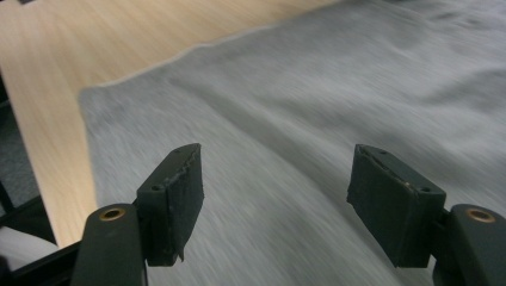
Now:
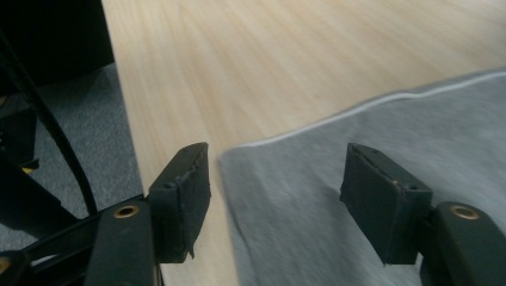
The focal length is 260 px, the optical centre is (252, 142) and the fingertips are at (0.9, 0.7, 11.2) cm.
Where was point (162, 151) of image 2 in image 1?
[42, 118]
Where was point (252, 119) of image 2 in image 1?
[103, 78]
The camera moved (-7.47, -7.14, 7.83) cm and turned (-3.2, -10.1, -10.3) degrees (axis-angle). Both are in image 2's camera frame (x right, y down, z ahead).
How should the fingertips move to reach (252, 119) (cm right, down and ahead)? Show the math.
In image 1: (103, 78)
Lens distortion: small
With the camera's turn undone = (103, 78) rotated by (3.2, 10.1, 10.3) degrees = (170, 48)
Disparity in x = 170 - 252 = -82 px
Pixels from centre = 170 - 252 = -82 px
Depth = (focal length * move right - pixels from centre * move ahead) / disparity = (260 * (-7.47) - (-82) * 7.83) / (-82) = (-1942.2 - (-642.06)) / (-82) = -1300.14 / (-82) = 15.9 cm
Right of the camera = (x - centre x) * depth / focal length = (252 - 252) * 15.9 / 260 = 0.0 cm
Down from the camera = (y - centre y) * depth / focal length = (119 - 142) * 15.9 / 260 = -1.4 cm
Offset = (right, down, depth) - fingertips = (0.0, -1.4, 15.9) - (0.9, 0.7, 11.2) = (-0.9, -2.1, 4.7) cm
Between the fingers? no
